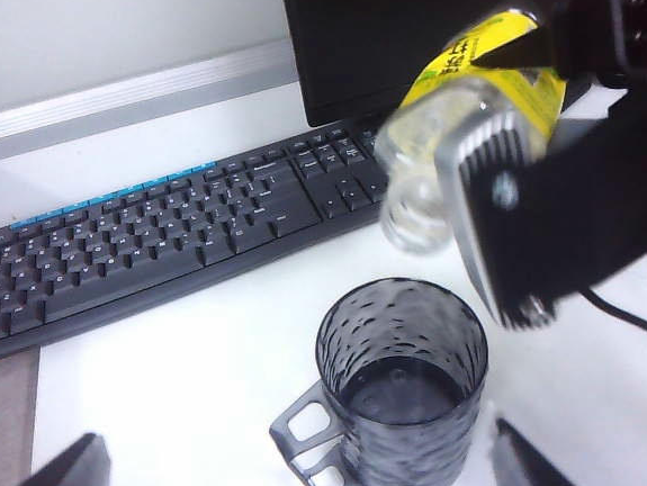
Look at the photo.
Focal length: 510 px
Judging by eye, the black keyboard near <145, 231> is 423 mm from the camera.
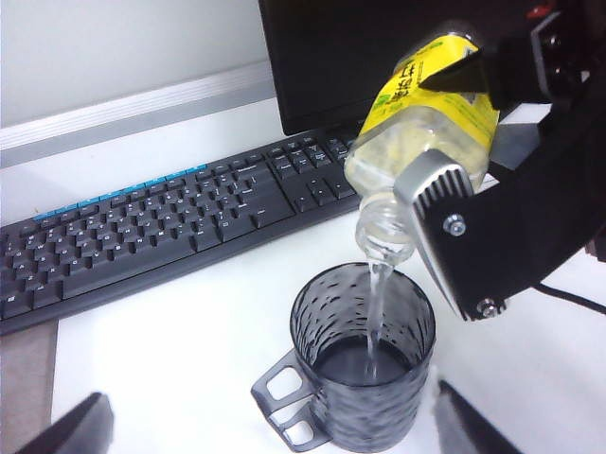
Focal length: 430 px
Judging by eye, the bottle near <426, 123> is 194 mm from the camera.
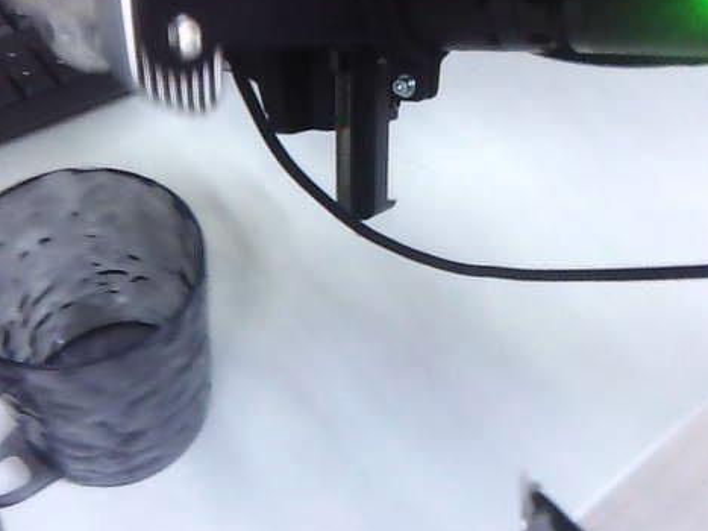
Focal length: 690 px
Judging by eye, the cup near <79, 322> is 292 mm from the camera.
